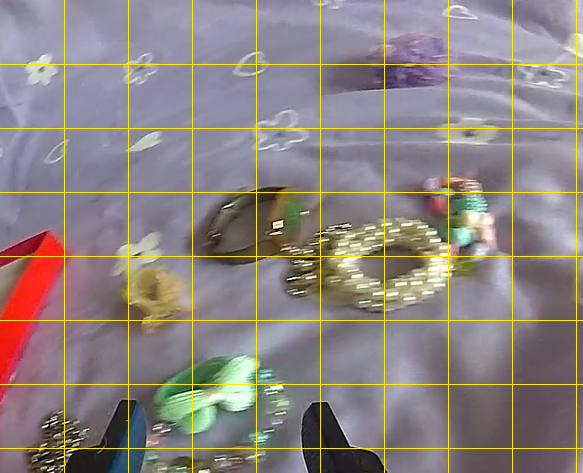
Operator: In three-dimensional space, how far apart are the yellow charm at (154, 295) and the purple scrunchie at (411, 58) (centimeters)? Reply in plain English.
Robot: The straight-line distance between the yellow charm at (154, 295) and the purple scrunchie at (411, 58) is 26.9cm.
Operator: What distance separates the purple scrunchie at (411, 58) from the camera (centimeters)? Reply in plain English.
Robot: Along the camera's viewing axis, the purple scrunchie at (411, 58) is 32.7cm out.
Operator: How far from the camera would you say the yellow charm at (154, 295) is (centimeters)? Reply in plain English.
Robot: In camera coordinates, the yellow charm at (154, 295) has a depth of 23.0cm.
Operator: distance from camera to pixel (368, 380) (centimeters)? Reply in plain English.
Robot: Relative to the camera, pixel (368, 380) sits at a depth of 17.6cm.
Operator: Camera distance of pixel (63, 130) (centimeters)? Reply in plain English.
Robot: The picture puts pixel (63, 130) at a depth of 48.1cm.
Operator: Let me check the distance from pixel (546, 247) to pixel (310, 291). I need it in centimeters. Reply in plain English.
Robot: The distance from pixel (546, 247) to pixel (310, 291) is 12.8cm.
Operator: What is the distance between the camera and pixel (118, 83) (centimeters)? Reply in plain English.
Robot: Pixel (118, 83) has a depth from the camera of 48.7cm.
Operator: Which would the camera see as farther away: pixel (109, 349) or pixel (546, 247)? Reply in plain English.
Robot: Given pixel (109, 349) and pixel (546, 247), the farther one from the lens is pixel (109, 349).
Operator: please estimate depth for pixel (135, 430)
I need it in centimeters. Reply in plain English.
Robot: Pixel (135, 430) is at a depth of 9.5cm.
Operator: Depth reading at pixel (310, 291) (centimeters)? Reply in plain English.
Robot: In camera coordinates, pixel (310, 291) has a depth of 22.5cm.
